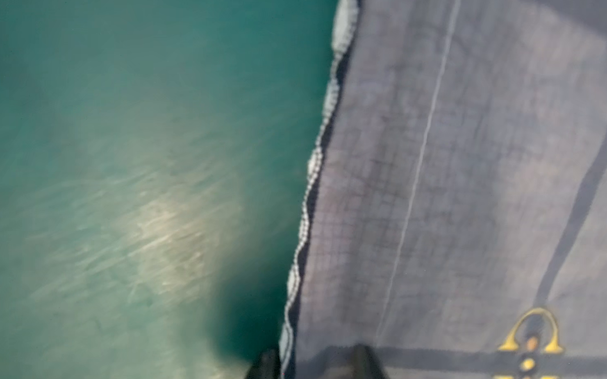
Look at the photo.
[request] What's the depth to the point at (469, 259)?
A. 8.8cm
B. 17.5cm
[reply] A
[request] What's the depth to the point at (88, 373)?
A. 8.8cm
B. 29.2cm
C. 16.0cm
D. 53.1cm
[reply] A
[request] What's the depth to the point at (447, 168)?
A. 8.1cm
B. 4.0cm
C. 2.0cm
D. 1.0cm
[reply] A
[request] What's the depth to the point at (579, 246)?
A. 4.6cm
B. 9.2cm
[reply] B
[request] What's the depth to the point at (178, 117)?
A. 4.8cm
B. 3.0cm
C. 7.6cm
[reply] C
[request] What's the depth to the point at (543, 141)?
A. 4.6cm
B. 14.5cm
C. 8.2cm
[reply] C
